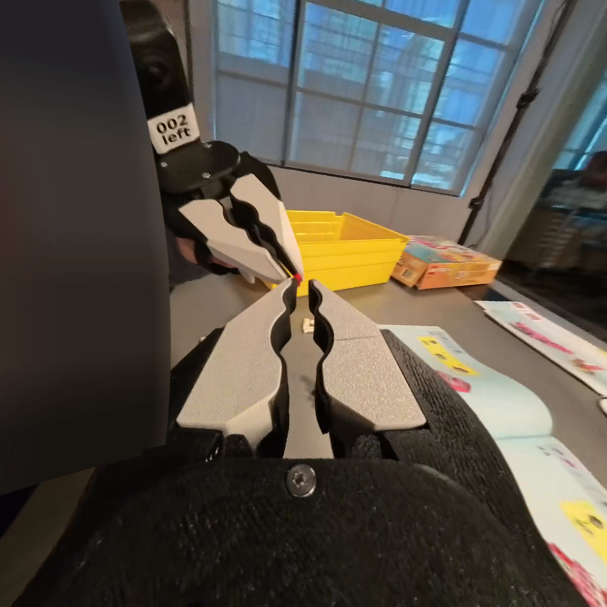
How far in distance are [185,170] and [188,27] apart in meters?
3.058

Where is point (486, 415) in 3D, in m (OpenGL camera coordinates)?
(0.179, -0.110, -0.250)

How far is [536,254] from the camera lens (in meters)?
3.107

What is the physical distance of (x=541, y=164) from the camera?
9.048 feet

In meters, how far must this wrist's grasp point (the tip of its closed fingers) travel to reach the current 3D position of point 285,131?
3.080

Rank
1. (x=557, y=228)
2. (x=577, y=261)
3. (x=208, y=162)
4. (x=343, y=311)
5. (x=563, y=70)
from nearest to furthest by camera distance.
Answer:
(x=343, y=311) → (x=208, y=162) → (x=563, y=70) → (x=557, y=228) → (x=577, y=261)

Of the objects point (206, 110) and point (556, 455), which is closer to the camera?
point (556, 455)

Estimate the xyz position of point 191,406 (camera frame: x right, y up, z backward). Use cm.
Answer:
(-3.0, -2.8, -6.9)

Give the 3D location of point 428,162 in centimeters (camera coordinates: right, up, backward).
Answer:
(147.3, 166.3, -300.8)

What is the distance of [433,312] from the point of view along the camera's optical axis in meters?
0.465

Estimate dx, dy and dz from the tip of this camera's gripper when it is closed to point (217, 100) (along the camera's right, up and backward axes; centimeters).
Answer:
(-82.6, 195.2, -230.7)

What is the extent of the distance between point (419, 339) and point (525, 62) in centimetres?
390.9

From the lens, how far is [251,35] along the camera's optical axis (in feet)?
7.465

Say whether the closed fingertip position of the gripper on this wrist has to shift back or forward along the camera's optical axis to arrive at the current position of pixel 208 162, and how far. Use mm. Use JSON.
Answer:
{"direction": "forward", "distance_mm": 49}

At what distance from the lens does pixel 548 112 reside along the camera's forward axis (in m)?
2.491

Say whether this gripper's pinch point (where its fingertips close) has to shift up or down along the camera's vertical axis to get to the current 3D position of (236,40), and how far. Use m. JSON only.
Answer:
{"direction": "up", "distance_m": 2.335}

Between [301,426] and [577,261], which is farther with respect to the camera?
[577,261]

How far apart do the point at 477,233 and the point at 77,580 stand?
156.36 inches

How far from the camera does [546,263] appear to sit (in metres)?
3.112

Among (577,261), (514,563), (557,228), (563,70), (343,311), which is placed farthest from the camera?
(577,261)

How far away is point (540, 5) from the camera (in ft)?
7.816

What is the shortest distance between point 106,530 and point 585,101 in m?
4.255

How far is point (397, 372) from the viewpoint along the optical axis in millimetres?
78

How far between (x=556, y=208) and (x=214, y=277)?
4.043 m

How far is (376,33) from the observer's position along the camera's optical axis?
7.832 ft

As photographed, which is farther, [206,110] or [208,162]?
[206,110]

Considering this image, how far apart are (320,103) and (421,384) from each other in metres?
3.252
